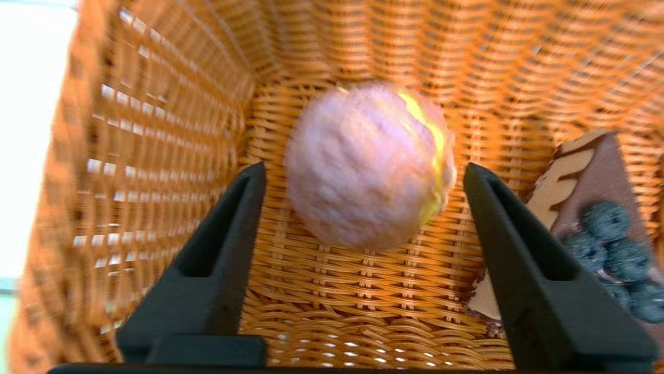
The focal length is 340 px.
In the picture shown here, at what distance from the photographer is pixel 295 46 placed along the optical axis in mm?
172

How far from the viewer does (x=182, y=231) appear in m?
0.15

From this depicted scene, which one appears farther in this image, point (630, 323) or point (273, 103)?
point (273, 103)

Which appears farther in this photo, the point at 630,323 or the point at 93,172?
the point at 93,172

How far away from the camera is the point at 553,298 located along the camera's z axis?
0.08 m

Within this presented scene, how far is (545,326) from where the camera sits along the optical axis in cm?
7.6

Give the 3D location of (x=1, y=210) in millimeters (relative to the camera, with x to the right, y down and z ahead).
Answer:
(-198, 11, 200)

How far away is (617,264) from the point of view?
0.420 feet

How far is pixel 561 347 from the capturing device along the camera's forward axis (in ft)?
0.23

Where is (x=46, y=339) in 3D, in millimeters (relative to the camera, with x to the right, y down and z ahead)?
(-89, 46, 103)

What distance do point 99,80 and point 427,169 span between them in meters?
0.12

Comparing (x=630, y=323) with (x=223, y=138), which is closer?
(x=630, y=323)

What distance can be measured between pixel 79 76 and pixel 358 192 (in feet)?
0.34

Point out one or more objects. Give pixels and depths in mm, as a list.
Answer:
- bun (368, 165): 125 mm
- cake slice (597, 228): 132 mm

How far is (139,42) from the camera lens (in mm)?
127

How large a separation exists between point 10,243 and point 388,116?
0.751 feet

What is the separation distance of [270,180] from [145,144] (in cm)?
6.7

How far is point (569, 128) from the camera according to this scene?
7.23 inches
